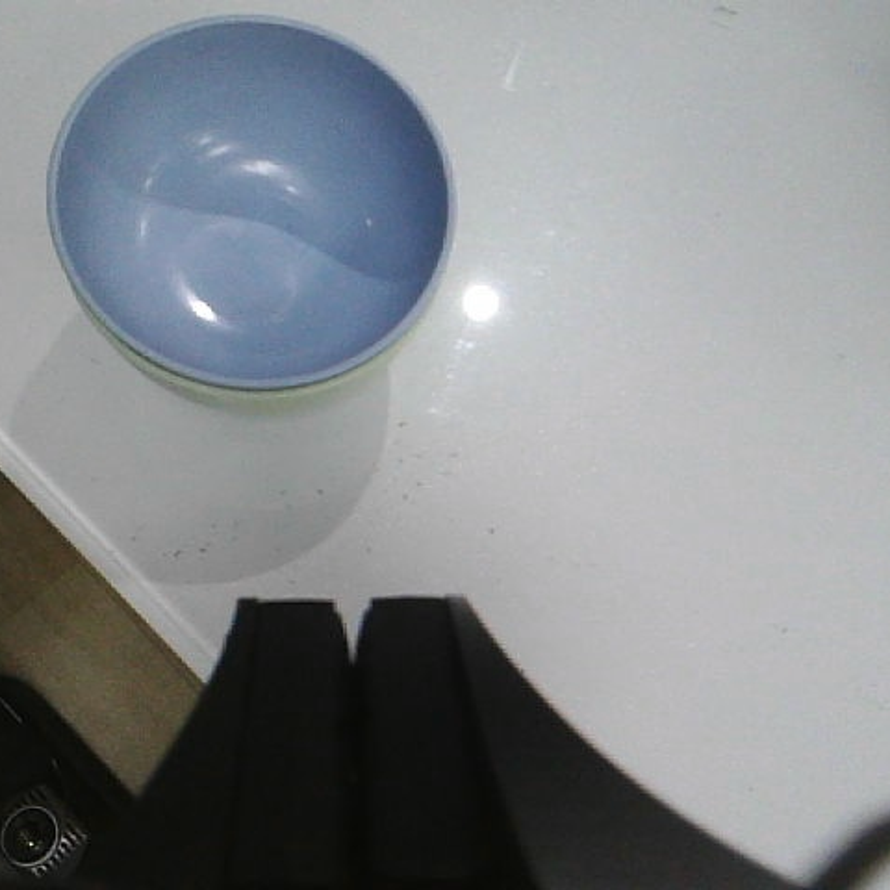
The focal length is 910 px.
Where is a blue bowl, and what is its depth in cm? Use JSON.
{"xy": [251, 195], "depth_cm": 36.2}
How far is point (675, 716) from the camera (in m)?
0.319
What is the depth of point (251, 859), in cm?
7.3
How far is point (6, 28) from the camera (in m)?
0.422
